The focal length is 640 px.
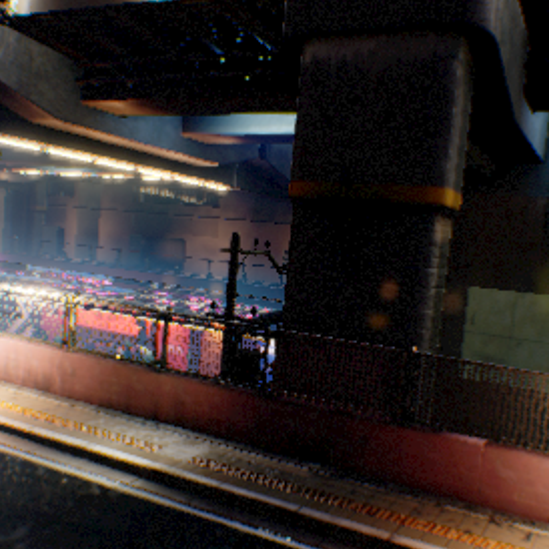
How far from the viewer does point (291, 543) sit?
854 centimetres

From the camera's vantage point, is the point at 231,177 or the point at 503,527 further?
the point at 231,177

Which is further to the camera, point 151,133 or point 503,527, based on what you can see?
point 151,133

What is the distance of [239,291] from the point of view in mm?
38990

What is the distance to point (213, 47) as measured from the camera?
18323 mm

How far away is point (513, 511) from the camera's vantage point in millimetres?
9547

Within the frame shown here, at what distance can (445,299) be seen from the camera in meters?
21.1

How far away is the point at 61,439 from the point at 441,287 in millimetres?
7738

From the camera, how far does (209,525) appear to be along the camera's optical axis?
888 cm

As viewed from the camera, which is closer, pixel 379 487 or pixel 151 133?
pixel 379 487

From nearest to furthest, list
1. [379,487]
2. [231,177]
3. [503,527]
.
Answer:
[503,527] < [379,487] < [231,177]

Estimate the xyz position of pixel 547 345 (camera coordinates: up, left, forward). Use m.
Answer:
(-2.24, -8.51, 19.62)

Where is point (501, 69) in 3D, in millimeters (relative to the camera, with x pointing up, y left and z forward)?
(3968, -4439, 12459)

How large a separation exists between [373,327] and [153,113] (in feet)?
43.9

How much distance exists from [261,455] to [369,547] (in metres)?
3.23

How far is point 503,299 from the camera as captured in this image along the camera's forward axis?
20.3 m

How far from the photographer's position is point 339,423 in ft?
35.8

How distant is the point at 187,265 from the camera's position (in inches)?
2605

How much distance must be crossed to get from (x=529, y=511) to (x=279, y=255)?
52044 mm

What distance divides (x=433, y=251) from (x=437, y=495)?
14.5 feet

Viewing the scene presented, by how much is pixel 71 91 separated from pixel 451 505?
1748 centimetres

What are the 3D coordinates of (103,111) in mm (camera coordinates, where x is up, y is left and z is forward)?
(5586, 5870, 22431)

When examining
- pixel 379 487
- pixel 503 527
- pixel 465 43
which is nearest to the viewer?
pixel 503 527
